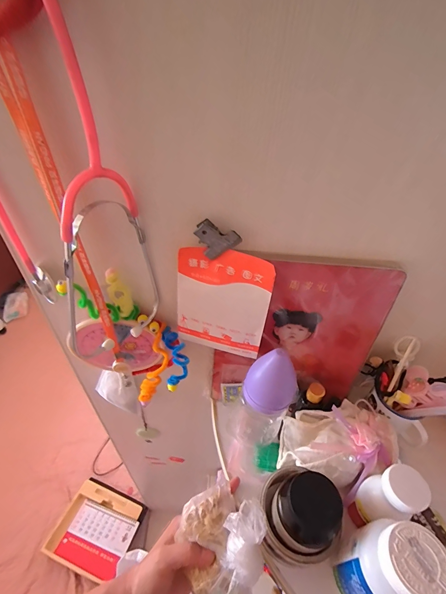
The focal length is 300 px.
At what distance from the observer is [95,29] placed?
200 millimetres

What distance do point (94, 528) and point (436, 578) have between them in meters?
1.352

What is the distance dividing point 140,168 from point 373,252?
0.809ft

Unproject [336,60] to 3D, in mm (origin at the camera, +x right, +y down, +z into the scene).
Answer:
(80, -168, 212)

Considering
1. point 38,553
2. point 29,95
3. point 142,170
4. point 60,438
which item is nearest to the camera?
point 29,95

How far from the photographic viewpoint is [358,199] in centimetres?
27.8

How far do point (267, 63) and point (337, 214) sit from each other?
5.50 inches

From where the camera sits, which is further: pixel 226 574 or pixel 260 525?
pixel 226 574

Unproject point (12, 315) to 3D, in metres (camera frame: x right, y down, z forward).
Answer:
(-1.443, 0.129, 2.043)

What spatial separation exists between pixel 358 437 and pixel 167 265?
0.302 m

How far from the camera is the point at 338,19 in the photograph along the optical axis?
0.196 metres

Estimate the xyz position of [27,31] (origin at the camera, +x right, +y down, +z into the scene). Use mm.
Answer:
(-128, -174, 195)

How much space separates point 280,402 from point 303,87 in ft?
0.981

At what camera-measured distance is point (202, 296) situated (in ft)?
1.133

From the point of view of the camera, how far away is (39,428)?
5.130 feet

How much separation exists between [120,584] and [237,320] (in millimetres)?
315

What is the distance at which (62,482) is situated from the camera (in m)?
1.339

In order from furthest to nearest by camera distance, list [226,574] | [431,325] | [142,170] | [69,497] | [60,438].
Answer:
[60,438], [69,497], [431,325], [226,574], [142,170]

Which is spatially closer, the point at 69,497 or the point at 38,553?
the point at 38,553

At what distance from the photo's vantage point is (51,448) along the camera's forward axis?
4.830 feet

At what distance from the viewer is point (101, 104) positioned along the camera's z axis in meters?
0.226

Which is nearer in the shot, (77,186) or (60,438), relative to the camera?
(77,186)

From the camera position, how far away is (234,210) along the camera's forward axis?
29.4 centimetres
